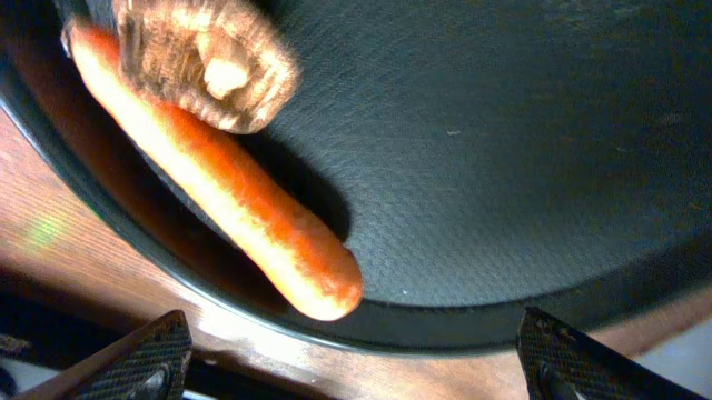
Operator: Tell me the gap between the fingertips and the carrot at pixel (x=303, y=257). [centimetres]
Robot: The carrot sits 4.5cm from the gripper's fingertips.
